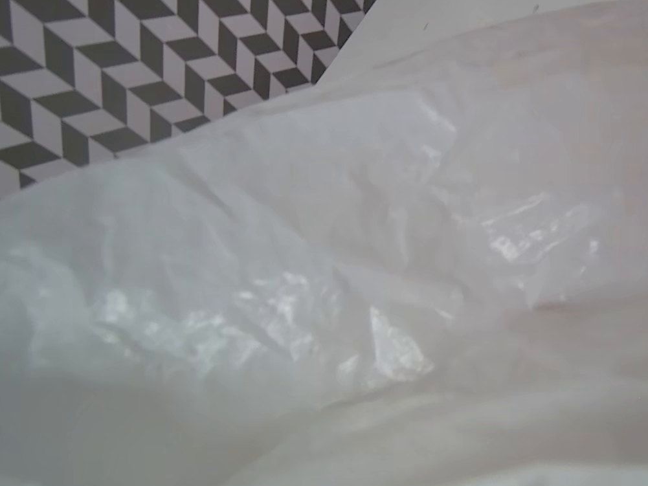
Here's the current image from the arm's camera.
true distance the point at [137, 83] to the point at [302, 53] (millimetres) ... 159
the point at [30, 127] z distance from camera (millimetres) ... 409
the point at [198, 29] depth from viewpoint (millimetres) ... 441
camera-to-point at [208, 21] distance (millimetres) ... 444
range to the point at [180, 31] (millimetres) ... 436
lens-to-point at [302, 53] distance (millimetres) ... 495
camera depth of the point at [5, 30] (millimetres) ... 387
estimated depth of the point at [137, 83] (millimetres) ... 432
